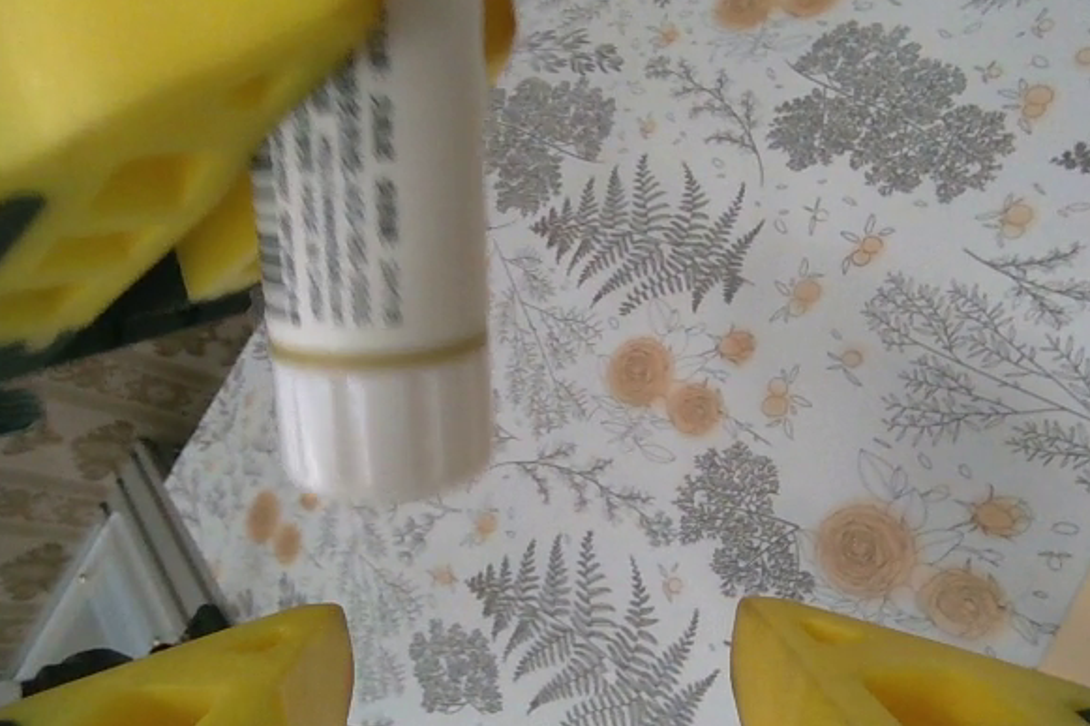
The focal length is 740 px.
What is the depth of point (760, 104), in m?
0.420
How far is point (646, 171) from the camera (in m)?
0.453
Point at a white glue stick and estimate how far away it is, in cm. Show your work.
Position in the image: (370, 212)
Endpoints: (258, 206), (483, 203)
Size in pixels = sqrt((483 - 258)^2 + (206 - 203)^2) = 225 px
True size: about 2.3 cm
Distance from the camera = focal length * true size / size in pixels = 740 * 2.3 / 225 = 7.6 cm
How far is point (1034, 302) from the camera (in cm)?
31.2
